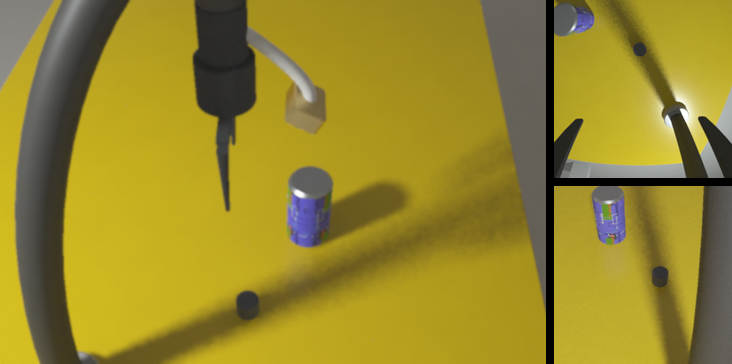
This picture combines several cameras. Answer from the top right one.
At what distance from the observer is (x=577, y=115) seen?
0.44 m

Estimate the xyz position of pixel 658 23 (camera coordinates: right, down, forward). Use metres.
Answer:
(0.043, -0.169, 0.325)

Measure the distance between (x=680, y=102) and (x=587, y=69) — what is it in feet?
1.02

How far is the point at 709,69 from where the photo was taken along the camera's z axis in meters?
0.39

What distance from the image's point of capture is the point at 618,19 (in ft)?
1.02

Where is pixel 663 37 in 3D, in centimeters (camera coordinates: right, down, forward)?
(5.5, -13.6, 34.2)

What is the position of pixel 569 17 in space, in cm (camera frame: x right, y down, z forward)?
(-13.1, -12.8, 19.5)

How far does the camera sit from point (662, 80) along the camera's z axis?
400 mm

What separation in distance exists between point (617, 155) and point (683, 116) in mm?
341

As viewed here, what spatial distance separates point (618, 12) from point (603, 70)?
16.8 cm

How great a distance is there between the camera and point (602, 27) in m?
0.32

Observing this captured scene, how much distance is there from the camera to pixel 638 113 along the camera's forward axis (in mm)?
450

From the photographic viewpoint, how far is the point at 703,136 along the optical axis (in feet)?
1.76

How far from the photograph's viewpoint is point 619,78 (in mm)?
389

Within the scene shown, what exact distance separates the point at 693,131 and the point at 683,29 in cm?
38.8

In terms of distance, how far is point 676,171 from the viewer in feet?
7.41

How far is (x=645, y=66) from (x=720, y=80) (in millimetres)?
264
